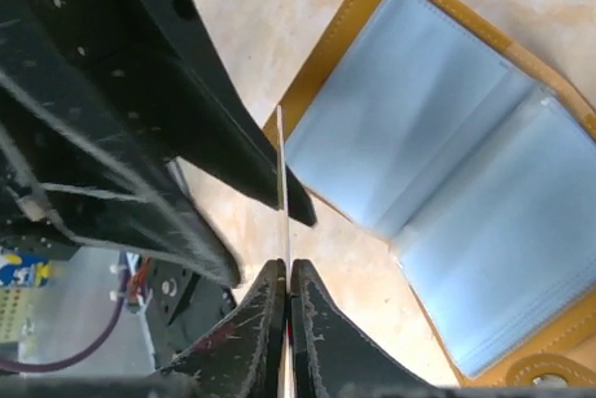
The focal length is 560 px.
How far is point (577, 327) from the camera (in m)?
0.18
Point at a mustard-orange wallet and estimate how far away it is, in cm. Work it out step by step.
Pixel: (452, 145)
Opposite edges: (397, 260), (583, 98)
Size in the image = √((583 − 397)² + (260 − 98)²) = 247 px
Real size ≈ 9.8 cm
Distance from the camera = focal length × real size / size in the image = 560 × 9.8 / 247 = 22.2 cm
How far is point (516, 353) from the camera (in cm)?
19.9
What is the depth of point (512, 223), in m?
0.20
